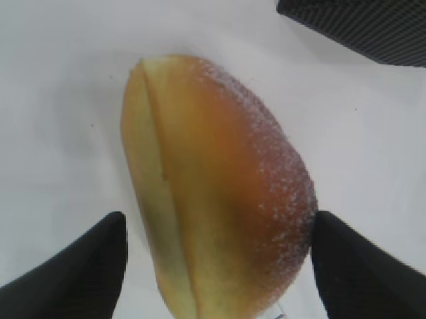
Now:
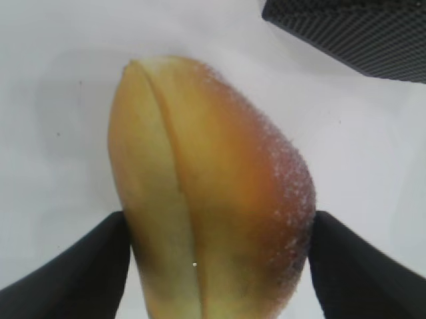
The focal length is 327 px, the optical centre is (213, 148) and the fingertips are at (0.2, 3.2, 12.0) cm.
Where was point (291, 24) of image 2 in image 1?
[304, 16]
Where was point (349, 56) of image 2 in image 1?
[362, 44]
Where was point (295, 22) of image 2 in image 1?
[309, 14]
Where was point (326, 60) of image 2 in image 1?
[340, 49]
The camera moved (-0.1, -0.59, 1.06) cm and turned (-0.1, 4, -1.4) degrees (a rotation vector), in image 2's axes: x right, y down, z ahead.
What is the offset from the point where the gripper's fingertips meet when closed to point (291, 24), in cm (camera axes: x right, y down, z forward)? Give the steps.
Match in image 1: (304, 16)
Lens distortion: small
Corrected for the turn = (304, 16) rotated by (0.1, -4, 1.4) degrees = (283, 20)
Disparity in x = 283 - 291 = -8 px, too small to triangulate
Depth ≈ 13.6 cm
Right of the camera = (x - centre x) · depth / focal length = (291 - 213) · 13.6 / 327 = 3.2 cm
Down from the camera = (y - centre y) · depth / focal length = (24 - 148) · 13.6 / 327 = -5.2 cm
Offset = (right, down, depth) - fingertips = (3.2, -5.2, 13.6) - (0.2, 3.2, 12.0) = (3.0, -8.4, 1.6) cm
Between the fingers? no
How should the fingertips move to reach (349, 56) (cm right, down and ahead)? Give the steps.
Match in image 1: (362, 44)
Lens distortion: small, but the shift is too small to rely on once the turn is undone
Depth ≈ 14.7 cm
Right of the camera = (x - centre x) · depth / focal length = (349 - 213) · 14.7 / 327 = 6.1 cm
Down from the camera = (y - centre y) · depth / focal length = (56 - 148) · 14.7 / 327 = -4.1 cm
Offset = (right, down, depth) - fingertips = (6.1, -4.1, 14.7) - (0.2, 3.2, 12.0) = (5.9, -7.3, 2.7) cm
Between the fingers? no
